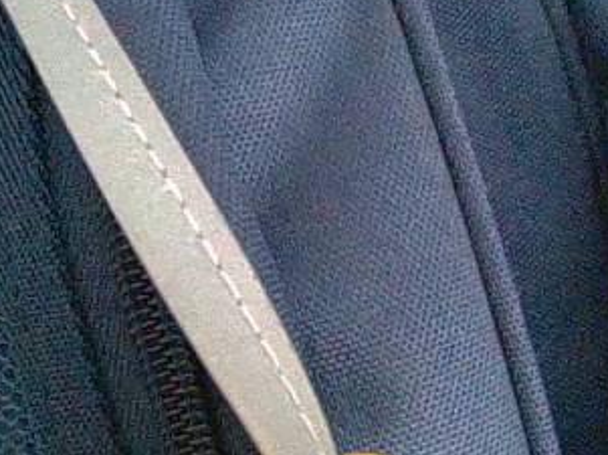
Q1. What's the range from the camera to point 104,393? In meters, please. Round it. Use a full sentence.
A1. The picture puts point 104,393 at a depth of 0.10 m.

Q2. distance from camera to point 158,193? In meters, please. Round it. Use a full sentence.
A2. Looking through the camera, point 158,193 is about 0.07 m away.

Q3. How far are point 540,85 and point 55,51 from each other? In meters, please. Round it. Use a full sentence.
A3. The direct distance between point 540,85 and point 55,51 works out to 0.09 m.

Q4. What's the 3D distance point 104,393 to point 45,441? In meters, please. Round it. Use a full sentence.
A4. As the crow flies, point 104,393 to point 45,441 is 0.01 m.

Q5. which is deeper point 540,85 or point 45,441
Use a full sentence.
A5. Measured from the camera, the farther of point 540,85 and point 45,441 is point 540,85.

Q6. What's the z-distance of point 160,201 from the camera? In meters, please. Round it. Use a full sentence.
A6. Seen from the camera, point 160,201 lies at a depth of 0.07 m.

